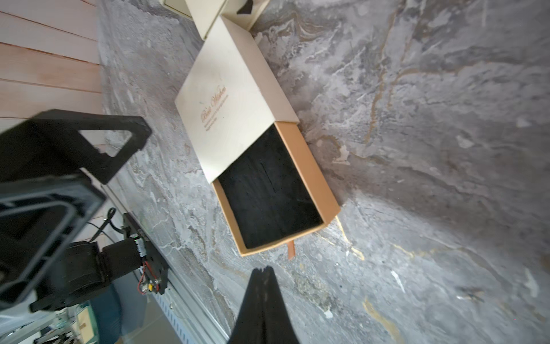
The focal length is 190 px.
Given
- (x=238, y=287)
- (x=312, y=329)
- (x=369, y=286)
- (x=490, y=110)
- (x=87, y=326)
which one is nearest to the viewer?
(x=490, y=110)

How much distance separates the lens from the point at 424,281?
117 mm

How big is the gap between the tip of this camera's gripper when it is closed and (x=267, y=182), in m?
0.068

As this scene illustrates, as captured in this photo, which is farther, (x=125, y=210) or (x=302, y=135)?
(x=125, y=210)

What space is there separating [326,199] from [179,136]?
0.719ft

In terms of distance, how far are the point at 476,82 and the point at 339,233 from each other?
0.110 meters

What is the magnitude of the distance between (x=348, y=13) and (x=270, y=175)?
112mm

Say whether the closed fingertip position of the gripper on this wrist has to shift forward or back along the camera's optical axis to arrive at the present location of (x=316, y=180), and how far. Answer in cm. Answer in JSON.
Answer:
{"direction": "forward", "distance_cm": 3.7}

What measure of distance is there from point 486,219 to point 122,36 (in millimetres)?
510

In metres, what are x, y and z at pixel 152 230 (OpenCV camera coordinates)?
(-0.213, 0.108, 0.369)

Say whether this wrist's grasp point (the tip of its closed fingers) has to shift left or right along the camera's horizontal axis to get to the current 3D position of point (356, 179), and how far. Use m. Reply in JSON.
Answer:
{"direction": "right", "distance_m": 0.064}

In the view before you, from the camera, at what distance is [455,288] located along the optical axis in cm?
10.9

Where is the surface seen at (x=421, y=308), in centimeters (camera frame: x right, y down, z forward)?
(9.8, 8.1, 12.0)

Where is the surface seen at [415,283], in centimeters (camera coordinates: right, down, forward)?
(9.5, 6.6, 12.0)

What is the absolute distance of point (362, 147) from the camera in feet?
0.422

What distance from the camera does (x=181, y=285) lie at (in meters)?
0.326

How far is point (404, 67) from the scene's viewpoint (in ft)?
0.361

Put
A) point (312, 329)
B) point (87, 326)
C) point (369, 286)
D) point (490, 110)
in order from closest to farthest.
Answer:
point (490, 110), point (369, 286), point (312, 329), point (87, 326)

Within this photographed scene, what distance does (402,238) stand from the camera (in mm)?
121

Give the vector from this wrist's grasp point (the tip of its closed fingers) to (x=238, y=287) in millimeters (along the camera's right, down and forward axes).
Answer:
(-31, 80, 135)

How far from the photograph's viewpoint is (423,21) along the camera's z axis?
0.337ft

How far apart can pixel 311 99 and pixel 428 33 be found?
0.231 feet

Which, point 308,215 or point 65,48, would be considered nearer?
point 308,215

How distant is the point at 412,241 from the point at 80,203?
0.183 m

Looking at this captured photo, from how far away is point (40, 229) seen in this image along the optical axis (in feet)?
0.291

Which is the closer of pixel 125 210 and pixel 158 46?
pixel 158 46

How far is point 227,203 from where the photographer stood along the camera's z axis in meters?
0.179
